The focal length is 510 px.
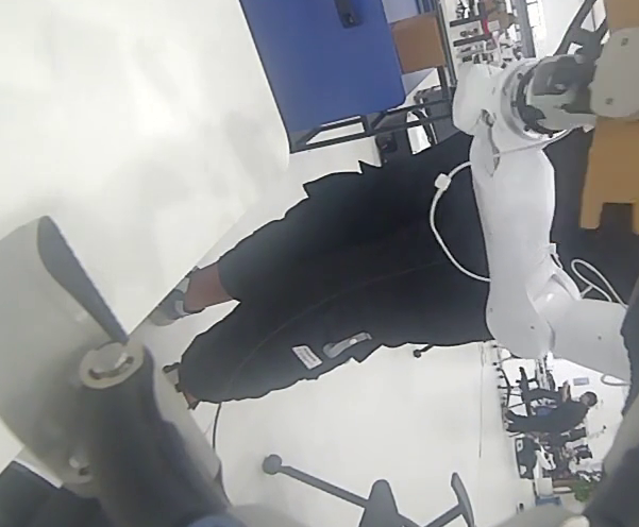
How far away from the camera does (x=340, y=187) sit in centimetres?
104.5

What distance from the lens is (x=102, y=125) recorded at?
0.42m

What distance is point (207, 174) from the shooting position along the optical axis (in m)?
0.54

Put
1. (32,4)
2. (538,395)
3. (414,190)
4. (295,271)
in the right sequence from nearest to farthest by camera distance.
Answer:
(32,4) → (414,190) → (295,271) → (538,395)

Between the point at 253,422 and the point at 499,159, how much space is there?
1512mm

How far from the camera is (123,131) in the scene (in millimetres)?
439

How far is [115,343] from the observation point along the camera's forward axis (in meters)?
0.09

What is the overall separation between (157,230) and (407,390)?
10.599 feet

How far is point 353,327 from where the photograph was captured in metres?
0.97

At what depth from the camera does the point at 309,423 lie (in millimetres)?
2173

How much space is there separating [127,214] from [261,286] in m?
0.70

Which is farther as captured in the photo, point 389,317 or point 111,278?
point 389,317

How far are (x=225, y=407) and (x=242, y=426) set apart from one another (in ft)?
0.36

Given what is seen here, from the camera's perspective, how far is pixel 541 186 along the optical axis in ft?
1.71

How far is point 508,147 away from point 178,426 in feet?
1.57

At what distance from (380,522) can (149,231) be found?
138.6 centimetres

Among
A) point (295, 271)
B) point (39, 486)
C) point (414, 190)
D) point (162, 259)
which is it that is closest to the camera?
point (162, 259)

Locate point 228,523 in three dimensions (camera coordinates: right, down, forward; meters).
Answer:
(-0.011, 0.032, 0.066)

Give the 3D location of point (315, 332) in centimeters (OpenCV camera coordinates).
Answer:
(-0.6, 13.1, 101.0)

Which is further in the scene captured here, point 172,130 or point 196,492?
point 172,130

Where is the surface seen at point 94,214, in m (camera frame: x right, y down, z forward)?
(-0.164, -0.037, 0.399)

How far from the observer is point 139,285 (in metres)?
0.43

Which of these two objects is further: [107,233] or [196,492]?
[107,233]
